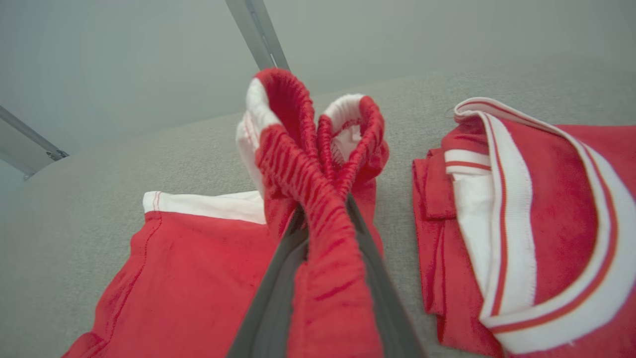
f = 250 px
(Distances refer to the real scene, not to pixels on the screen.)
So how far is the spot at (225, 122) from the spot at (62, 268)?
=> About 0.253 m.
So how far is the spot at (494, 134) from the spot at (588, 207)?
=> About 0.064 m.
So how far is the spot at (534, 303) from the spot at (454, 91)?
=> About 0.214 m.
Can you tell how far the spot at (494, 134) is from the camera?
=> About 0.155 m.
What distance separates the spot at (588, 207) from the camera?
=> About 0.129 m.
